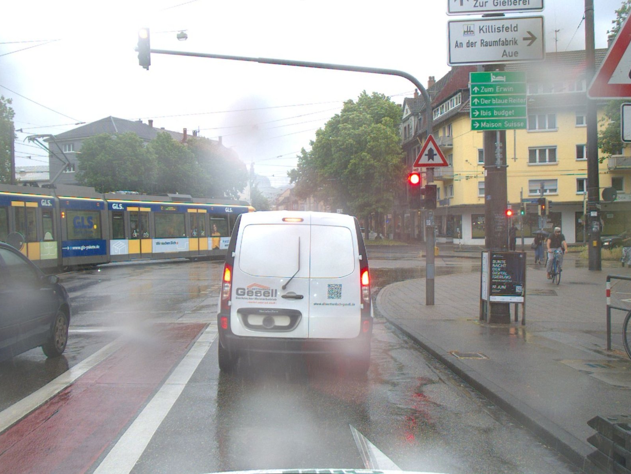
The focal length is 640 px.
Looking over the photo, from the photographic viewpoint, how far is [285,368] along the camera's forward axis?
22.2ft

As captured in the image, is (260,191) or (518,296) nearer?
(260,191)

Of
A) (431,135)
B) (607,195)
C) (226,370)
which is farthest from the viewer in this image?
(607,195)

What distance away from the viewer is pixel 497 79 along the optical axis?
37.9 feet

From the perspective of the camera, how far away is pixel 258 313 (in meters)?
6.82

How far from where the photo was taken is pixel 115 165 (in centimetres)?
7494

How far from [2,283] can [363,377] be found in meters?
3.88

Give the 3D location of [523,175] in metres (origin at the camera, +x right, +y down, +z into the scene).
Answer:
(3.78, -1.07, 11.66)

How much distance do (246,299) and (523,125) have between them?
692 centimetres

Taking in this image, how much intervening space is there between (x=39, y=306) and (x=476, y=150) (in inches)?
315

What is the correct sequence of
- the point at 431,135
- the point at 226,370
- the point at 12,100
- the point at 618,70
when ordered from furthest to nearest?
the point at 12,100 → the point at 431,135 → the point at 226,370 → the point at 618,70

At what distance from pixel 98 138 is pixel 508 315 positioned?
73.4 metres

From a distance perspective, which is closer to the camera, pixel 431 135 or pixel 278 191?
pixel 278 191

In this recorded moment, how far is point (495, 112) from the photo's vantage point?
1138cm

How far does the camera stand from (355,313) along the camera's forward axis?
6.89 meters

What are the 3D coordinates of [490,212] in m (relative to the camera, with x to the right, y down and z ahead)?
(3.21, -0.43, 11.78)

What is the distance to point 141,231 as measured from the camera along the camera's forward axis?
101 ft

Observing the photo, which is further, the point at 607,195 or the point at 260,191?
the point at 607,195

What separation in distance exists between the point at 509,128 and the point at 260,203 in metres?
6.32

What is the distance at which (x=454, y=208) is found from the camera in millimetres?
11937

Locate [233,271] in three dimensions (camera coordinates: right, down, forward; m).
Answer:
(-0.90, 0.36, 6.91)

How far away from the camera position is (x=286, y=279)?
683cm

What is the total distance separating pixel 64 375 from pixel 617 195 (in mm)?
53949
